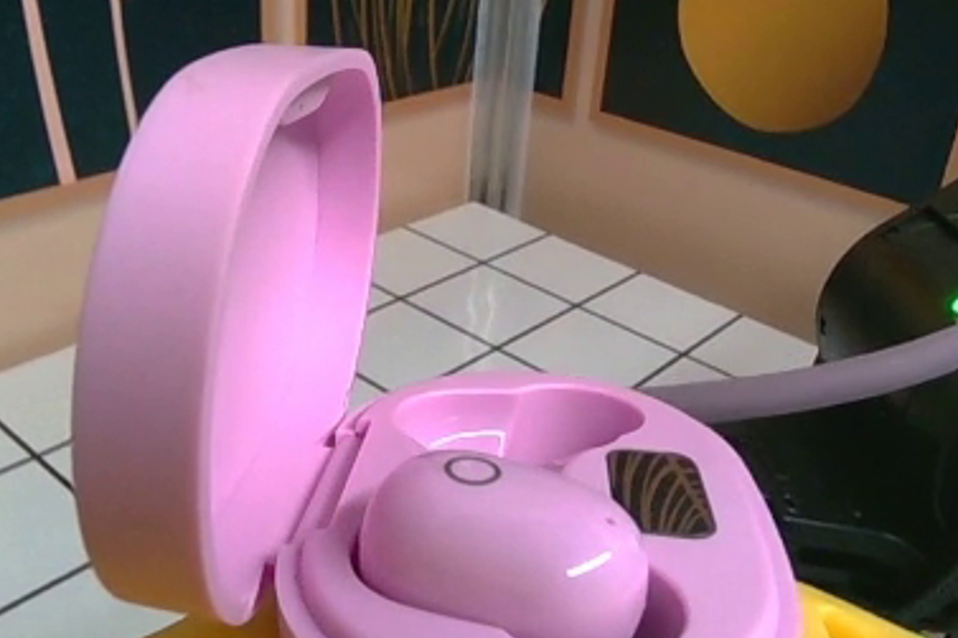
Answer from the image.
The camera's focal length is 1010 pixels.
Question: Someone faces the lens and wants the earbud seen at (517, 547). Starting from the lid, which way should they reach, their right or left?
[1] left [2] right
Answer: [1] left

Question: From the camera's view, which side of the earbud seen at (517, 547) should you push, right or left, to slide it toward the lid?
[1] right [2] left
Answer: [1] right

